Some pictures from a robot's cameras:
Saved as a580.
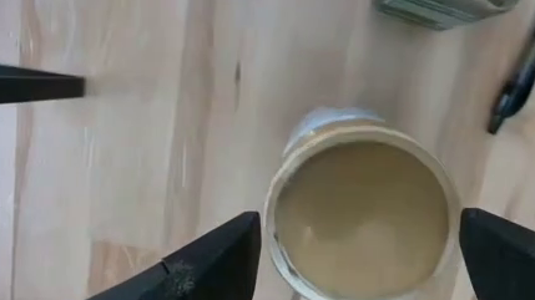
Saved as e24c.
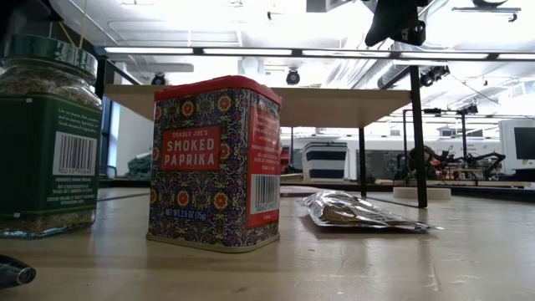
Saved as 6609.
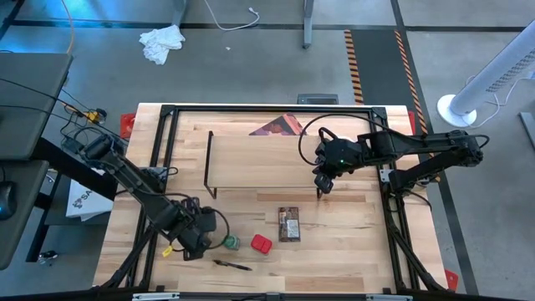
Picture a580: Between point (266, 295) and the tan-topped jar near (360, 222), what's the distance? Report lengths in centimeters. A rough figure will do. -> 15
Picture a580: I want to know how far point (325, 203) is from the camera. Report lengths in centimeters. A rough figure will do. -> 12
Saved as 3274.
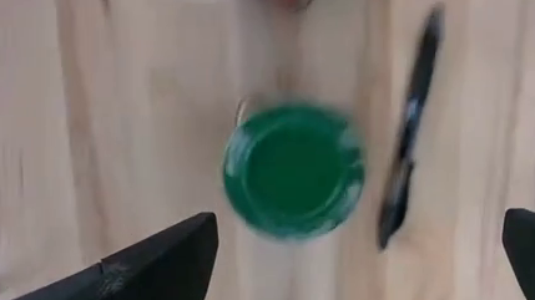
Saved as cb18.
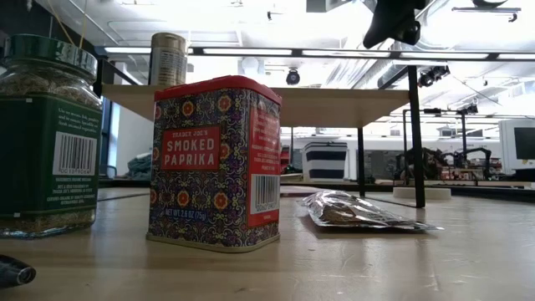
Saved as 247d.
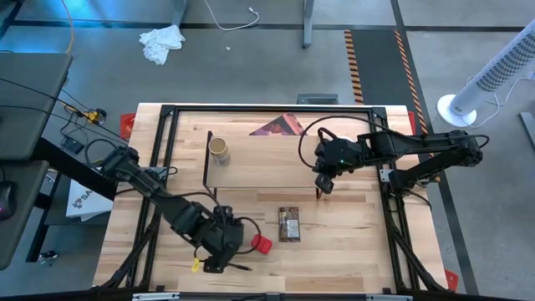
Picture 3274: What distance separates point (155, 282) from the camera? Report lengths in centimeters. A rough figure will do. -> 8
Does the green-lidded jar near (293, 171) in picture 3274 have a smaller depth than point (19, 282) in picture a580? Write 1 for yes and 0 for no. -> 1
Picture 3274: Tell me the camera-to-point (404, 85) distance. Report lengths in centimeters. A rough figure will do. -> 23
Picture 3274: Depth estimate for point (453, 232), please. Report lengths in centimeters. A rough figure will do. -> 24
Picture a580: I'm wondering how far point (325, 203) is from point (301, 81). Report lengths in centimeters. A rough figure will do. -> 11
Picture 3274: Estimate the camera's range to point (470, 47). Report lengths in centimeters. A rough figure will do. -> 22
